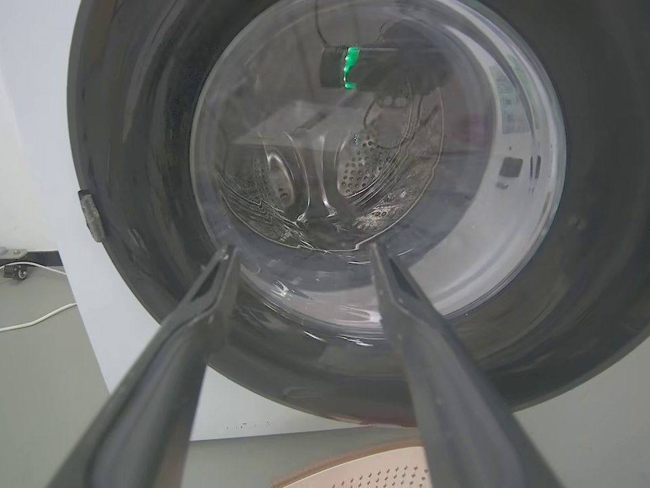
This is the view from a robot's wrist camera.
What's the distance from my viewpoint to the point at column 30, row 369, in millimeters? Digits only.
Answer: 657
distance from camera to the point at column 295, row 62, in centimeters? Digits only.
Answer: 32.0
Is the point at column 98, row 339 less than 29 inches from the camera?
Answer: Yes
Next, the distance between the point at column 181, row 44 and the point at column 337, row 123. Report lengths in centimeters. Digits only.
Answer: 17.1
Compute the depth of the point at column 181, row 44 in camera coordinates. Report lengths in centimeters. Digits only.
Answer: 25.8
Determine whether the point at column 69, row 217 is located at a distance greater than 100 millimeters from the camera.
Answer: Yes
